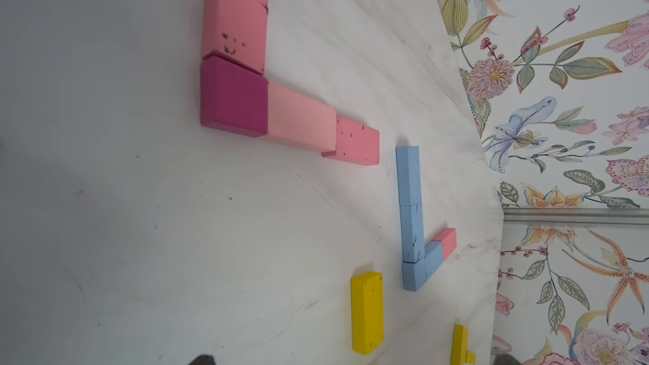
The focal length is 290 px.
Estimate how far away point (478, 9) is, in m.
0.46
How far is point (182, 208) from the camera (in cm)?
14.0
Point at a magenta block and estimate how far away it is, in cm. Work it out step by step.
Pixel: (232, 87)
Endpoints: (200, 96), (267, 96)
Size in the image = 267 - 200 = 67 px
Actual size ≈ 3.3 cm
Distance = focal length × actual size / size in the image = 290 × 3.3 / 67 = 14.3 cm
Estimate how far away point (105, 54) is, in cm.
11.6
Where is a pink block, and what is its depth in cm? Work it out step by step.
Pixel: (235, 14)
Endpoints: (203, 14), (266, 17)
Size in the image = √((266 - 203)² + (17 - 14)²) = 63 px
Actual size ≈ 3.2 cm
Distance = focal length × actual size / size in the image = 290 × 3.2 / 63 = 14.7 cm
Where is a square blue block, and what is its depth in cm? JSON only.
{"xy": [414, 277], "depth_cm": 31.9}
